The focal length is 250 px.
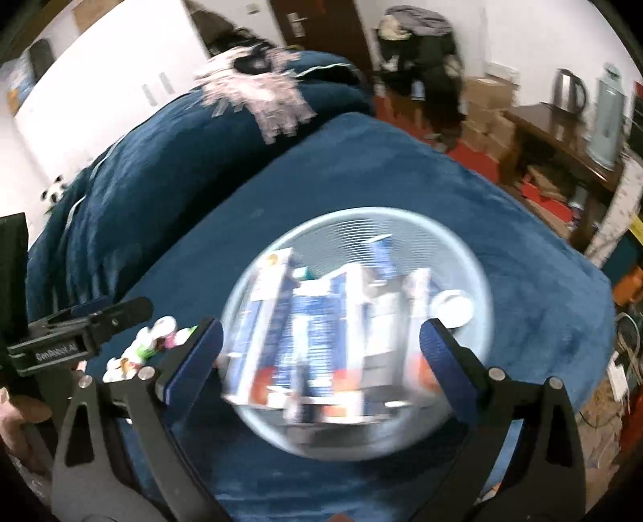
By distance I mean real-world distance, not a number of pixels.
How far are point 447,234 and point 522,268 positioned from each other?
128 mm

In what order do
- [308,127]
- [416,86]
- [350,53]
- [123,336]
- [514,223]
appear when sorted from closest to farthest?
[514,223] < [123,336] < [308,127] < [416,86] < [350,53]

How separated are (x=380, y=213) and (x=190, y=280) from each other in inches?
15.03

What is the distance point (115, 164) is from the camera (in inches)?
18.14

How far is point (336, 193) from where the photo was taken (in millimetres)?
445

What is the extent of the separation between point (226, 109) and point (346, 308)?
0.58 metres

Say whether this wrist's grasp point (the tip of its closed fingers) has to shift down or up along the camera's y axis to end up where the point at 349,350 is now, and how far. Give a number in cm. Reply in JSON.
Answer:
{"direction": "down", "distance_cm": 2.6}

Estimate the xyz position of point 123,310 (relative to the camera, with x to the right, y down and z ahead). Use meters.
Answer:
(-0.143, 0.038, 0.137)

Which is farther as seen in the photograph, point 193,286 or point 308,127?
point 308,127

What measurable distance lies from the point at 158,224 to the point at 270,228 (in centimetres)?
30.2

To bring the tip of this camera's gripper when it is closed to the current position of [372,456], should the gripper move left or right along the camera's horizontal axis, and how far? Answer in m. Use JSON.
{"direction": "right", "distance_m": 0.035}

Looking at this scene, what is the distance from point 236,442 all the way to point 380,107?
232.9 cm

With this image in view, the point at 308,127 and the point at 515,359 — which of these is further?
the point at 308,127

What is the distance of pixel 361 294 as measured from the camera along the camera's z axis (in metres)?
0.18

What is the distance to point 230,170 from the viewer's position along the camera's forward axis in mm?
555

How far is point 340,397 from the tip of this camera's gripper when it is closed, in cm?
5.6

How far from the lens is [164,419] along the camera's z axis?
0.175 feet

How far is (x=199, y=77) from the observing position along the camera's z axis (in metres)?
0.63

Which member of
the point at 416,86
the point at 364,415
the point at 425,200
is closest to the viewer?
the point at 364,415

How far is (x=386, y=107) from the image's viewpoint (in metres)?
1.72

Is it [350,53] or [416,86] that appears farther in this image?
[350,53]

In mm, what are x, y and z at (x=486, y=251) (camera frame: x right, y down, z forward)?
(209, -8, 256)

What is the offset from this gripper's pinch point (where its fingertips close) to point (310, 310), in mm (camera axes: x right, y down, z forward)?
(-7, 5, 62)

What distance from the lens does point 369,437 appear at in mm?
136

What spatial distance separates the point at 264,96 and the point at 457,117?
1482 millimetres

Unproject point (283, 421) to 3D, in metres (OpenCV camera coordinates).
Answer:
(-0.029, 0.133, 0.169)

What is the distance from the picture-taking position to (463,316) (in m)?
0.17
